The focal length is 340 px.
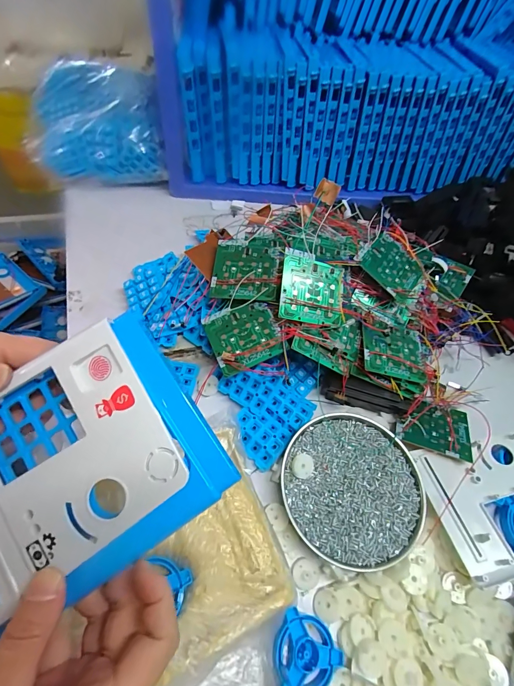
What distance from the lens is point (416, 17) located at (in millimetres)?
526

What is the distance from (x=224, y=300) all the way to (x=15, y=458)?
0.24 metres

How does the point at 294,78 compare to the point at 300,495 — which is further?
the point at 294,78

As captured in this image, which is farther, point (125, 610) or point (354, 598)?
point (354, 598)

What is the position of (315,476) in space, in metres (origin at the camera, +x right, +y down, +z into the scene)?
(0.058, 0.132, 0.342)

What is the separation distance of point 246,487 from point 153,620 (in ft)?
0.45

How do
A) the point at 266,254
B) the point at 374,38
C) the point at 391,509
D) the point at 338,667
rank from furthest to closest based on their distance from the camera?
the point at 374,38, the point at 266,254, the point at 391,509, the point at 338,667

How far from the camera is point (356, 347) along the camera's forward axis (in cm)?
37.7

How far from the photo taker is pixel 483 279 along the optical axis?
475 mm

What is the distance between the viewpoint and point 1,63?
4.051 feet

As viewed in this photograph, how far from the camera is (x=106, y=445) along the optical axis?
19.3cm

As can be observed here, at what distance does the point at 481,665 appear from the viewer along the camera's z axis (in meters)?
0.27

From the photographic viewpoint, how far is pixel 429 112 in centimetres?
50.1

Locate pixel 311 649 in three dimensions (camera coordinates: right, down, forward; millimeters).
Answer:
(42, 238, 268)

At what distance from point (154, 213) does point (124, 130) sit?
0.12m

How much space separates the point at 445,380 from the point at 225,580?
33.9 centimetres

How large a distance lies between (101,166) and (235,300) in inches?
13.41

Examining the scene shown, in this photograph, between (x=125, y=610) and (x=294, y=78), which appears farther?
(x=294, y=78)

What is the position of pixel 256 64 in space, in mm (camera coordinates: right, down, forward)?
(0, -353, 437)

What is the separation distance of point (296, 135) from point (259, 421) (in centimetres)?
42.0

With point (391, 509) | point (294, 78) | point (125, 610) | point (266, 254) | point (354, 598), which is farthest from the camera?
point (294, 78)

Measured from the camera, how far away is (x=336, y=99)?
1.570 feet

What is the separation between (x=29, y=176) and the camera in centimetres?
147.4
